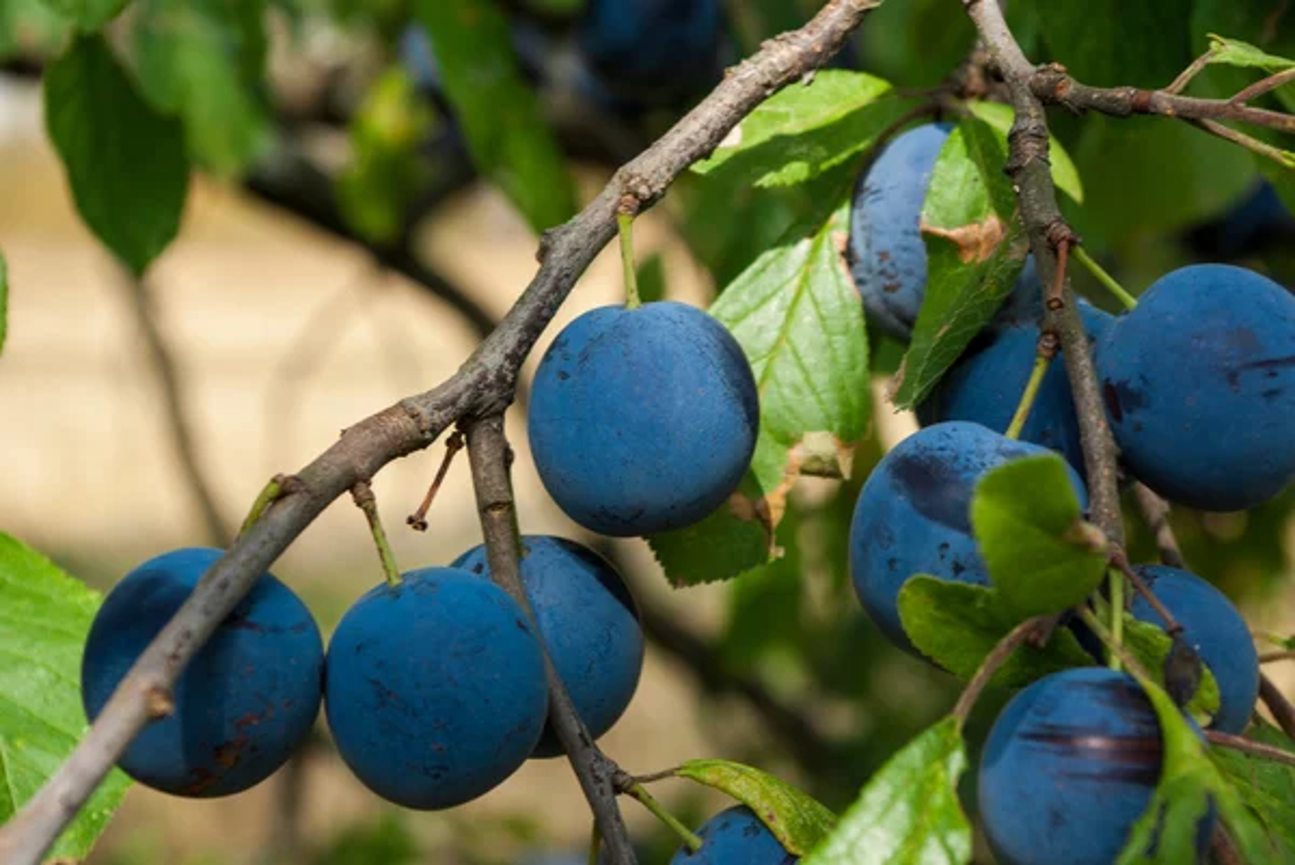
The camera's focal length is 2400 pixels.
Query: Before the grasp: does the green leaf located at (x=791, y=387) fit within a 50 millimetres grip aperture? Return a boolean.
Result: True
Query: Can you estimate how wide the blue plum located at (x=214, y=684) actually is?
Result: 24 millimetres.
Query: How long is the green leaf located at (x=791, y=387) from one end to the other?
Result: 50 millimetres.
